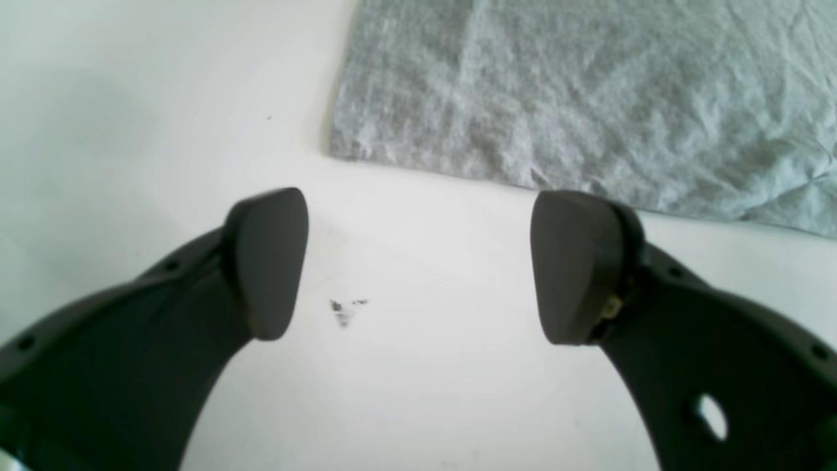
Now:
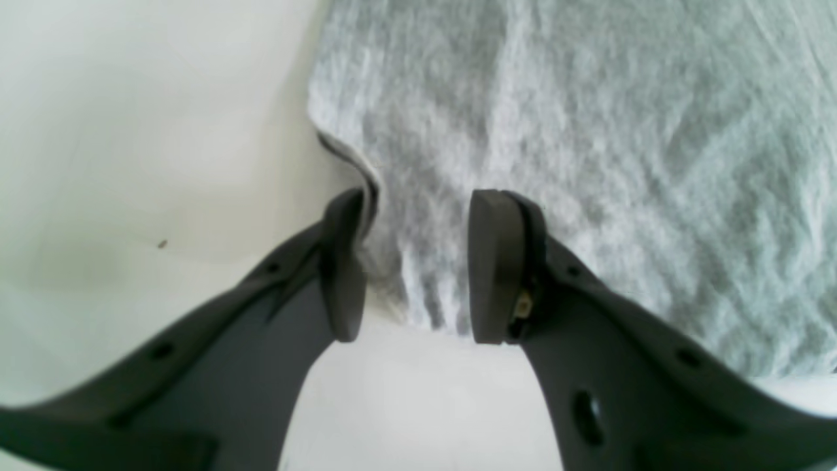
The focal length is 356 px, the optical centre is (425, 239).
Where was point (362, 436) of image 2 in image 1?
[376, 226]
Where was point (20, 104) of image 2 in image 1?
[188, 51]
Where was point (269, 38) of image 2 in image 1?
[326, 15]
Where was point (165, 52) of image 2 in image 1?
[268, 24]
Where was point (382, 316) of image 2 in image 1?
[390, 163]
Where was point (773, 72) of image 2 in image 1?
[675, 23]
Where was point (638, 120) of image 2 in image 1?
[564, 56]
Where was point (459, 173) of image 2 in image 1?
[440, 84]
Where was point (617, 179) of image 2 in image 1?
[547, 90]
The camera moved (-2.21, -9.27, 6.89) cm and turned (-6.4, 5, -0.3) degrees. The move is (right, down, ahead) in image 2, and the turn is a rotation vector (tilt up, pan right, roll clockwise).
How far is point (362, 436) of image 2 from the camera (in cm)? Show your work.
Match in image 1: (376, 226)
Lens distortion: small
With the camera's turn undone = (376, 226) rotated by (6.4, -5, 0.3) degrees = (343, 185)
Shift in y = 185 - 436 = -251 px
Pixels from centre = 185 - 239 = -54 px
Depth = (focal length × move down - pixels from centre × move ahead) / shift = (356 × (-9.27) - (-54) × 6.89) / (-251) = (-3300.12 - (-372.06)) / (-251) = -2928.06 / (-251) = 11.7 cm
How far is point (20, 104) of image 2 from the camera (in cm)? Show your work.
Match in image 1: (188, 51)
Lens distortion: too large to triangulate
Depth ≈ 12.0 cm
